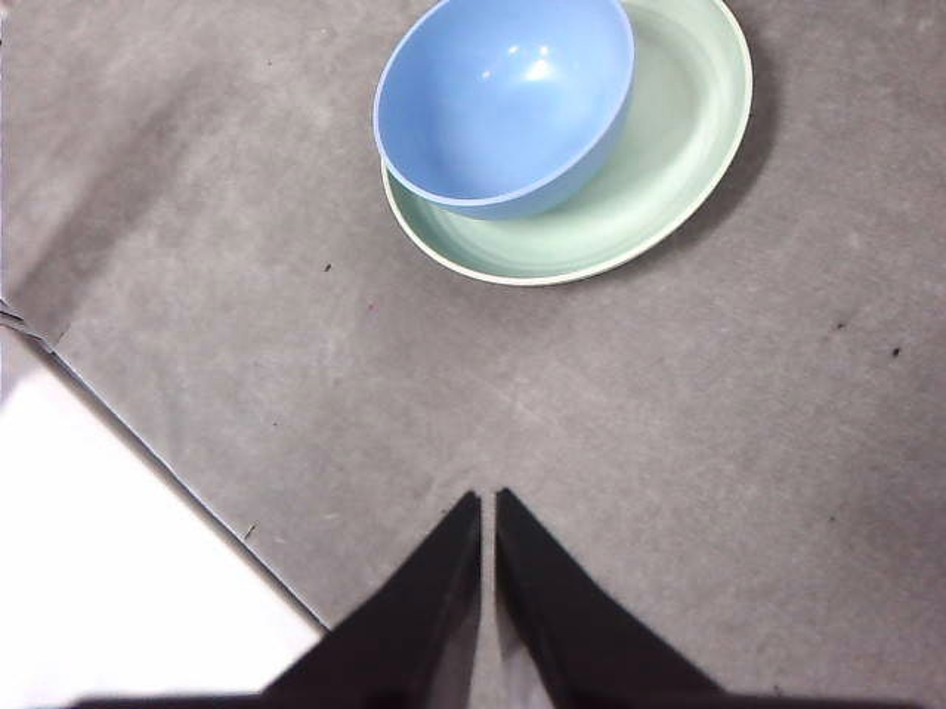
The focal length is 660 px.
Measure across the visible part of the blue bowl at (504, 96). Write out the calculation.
Actual size ≈ 13.0 cm
Opposite edges: (374, 109), (625, 109)
Apparent size = 625 − 374 = 251 px
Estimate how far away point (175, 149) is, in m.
0.486
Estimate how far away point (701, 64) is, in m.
0.346
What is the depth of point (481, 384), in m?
0.348
